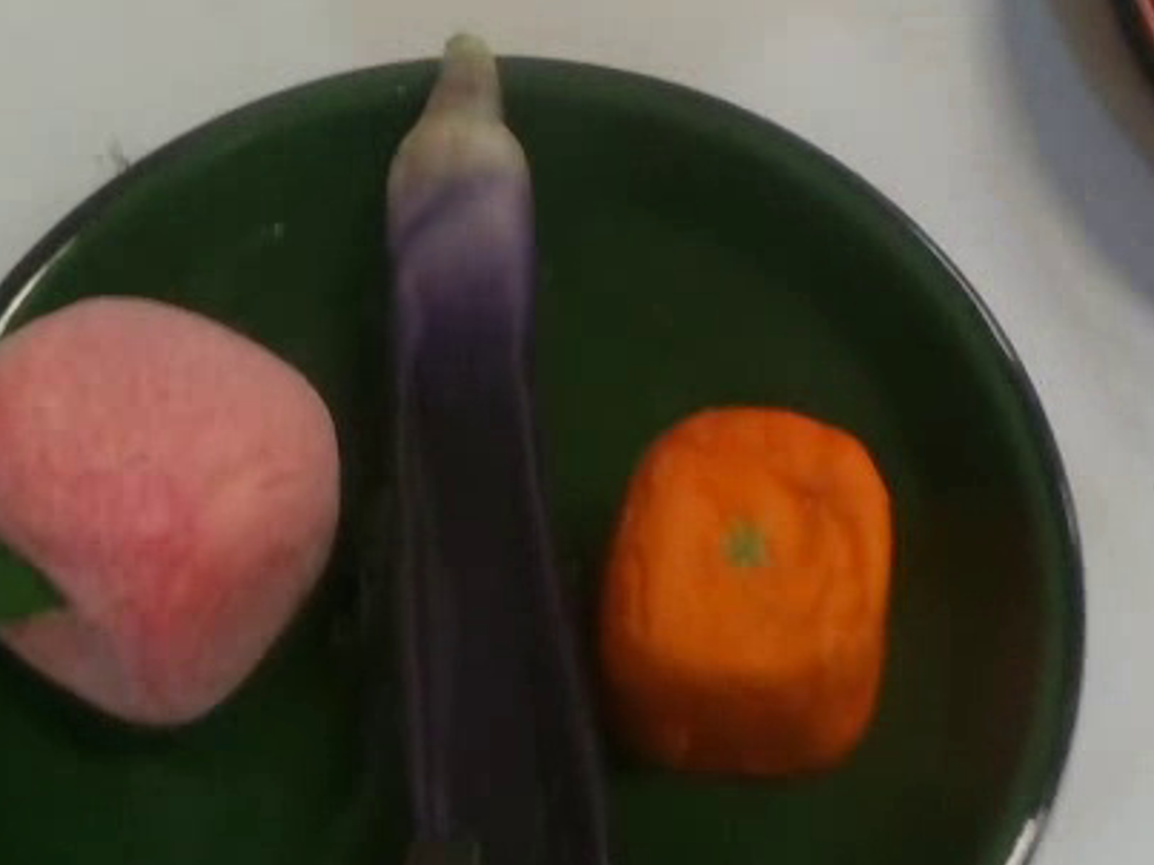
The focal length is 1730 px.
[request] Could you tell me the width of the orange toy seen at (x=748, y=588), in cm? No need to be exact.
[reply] 5 cm
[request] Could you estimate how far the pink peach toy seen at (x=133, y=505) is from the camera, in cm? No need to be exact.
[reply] 29 cm
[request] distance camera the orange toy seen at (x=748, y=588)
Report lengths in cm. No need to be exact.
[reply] 30 cm
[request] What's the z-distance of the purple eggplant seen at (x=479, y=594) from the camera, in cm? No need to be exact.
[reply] 32 cm
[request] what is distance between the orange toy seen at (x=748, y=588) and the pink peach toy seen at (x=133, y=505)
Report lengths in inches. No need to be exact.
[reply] 4 in
